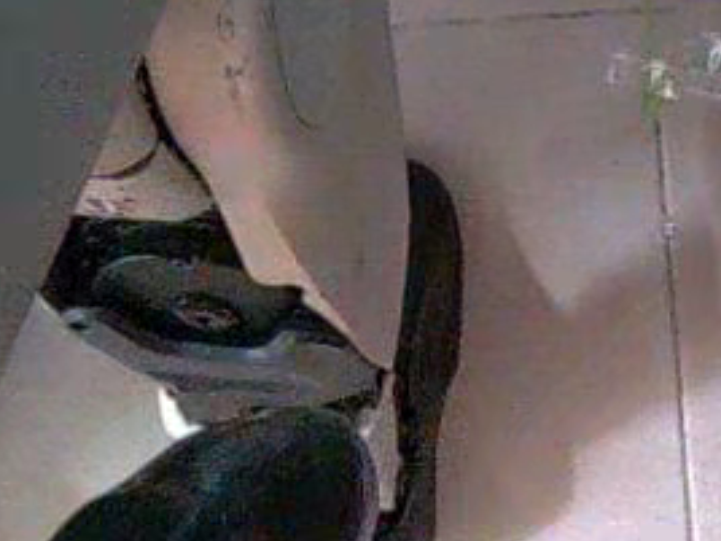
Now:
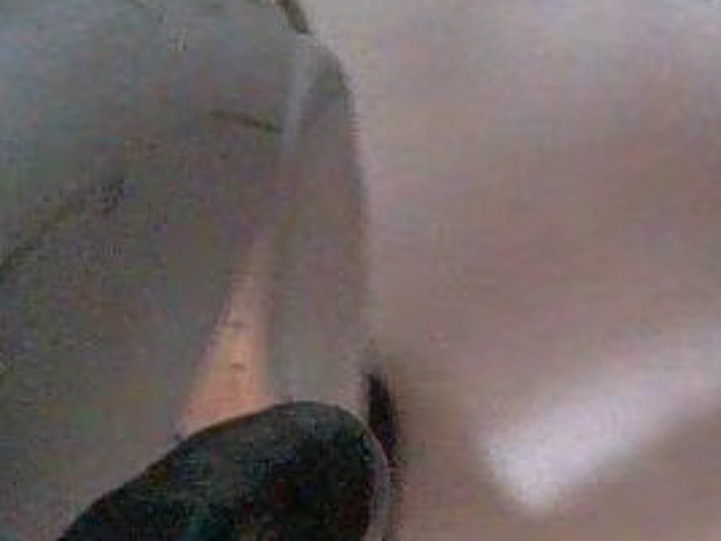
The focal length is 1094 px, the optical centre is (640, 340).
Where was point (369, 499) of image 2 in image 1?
on the gripper
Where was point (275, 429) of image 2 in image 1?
on the gripper
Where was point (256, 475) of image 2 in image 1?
on the gripper
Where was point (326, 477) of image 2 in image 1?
on the gripper
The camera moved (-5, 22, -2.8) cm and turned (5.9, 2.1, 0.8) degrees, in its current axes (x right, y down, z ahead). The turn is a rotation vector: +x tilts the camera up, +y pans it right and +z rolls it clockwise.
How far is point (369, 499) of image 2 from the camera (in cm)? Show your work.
In image 1: it moves with the camera, so can't triangulate
Estimated depth ≈ 10.6 cm
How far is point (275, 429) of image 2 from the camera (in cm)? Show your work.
In image 1: it moves with the camera, so can't triangulate
Estimated depth ≈ 8.9 cm
